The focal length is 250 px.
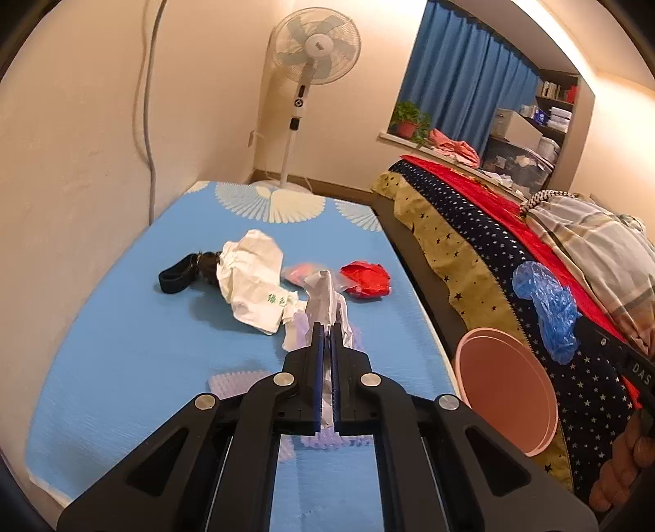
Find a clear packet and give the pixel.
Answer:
(299, 272)

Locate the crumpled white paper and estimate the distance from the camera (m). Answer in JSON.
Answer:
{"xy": [328, 295], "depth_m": 0.145}

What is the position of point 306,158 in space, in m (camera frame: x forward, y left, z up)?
(1.478, 0.138, 0.682)

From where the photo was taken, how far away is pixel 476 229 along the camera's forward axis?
562mm

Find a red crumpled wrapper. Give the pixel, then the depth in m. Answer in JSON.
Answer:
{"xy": [367, 278], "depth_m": 0.363}

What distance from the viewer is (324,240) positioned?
1.537 ft

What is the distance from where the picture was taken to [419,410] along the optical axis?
2.64 inches

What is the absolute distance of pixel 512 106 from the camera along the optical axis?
1.756 metres

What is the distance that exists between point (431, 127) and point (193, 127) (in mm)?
2178

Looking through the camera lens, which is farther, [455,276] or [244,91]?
[244,91]

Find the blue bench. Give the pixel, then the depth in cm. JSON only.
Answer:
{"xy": [123, 348], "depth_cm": 18.7}

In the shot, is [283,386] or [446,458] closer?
[446,458]

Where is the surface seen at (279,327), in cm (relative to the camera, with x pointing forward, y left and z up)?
(28.2, 5.6, -7.0)

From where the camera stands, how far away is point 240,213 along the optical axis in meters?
0.476

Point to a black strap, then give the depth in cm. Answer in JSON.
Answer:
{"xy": [178, 276], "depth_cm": 27.3}

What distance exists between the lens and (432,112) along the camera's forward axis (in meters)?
1.859

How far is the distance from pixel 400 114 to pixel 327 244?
156.7 cm

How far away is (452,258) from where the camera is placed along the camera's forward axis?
634 millimetres

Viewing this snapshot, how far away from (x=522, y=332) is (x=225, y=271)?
529mm

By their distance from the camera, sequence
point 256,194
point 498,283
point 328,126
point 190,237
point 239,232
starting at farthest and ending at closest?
point 328,126 → point 256,194 → point 498,283 → point 239,232 → point 190,237

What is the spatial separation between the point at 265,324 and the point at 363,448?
16.6 cm

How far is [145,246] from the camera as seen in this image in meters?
0.308
